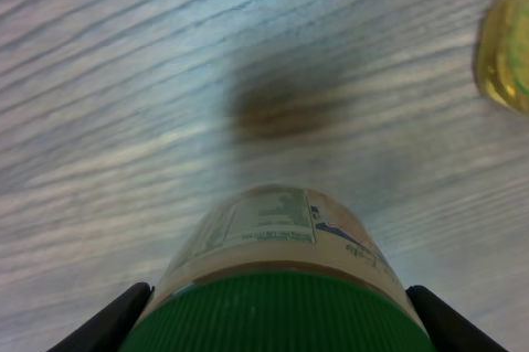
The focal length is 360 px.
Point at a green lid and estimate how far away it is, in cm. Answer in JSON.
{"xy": [270, 321], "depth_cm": 5.9}
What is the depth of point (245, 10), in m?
0.168
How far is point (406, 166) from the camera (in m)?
0.195
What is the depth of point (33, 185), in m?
0.191
